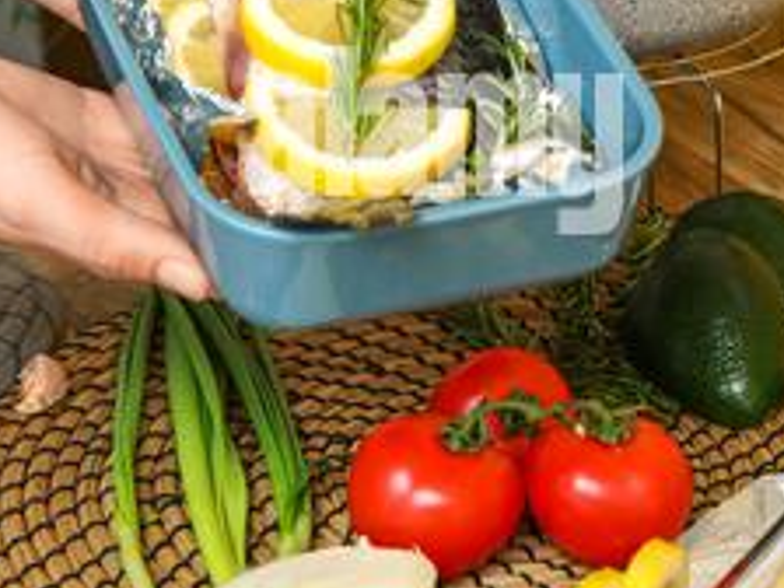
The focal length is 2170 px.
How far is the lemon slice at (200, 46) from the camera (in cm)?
94.1
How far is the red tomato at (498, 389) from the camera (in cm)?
97.7
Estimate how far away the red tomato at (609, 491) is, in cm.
91.9
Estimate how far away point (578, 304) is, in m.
1.082
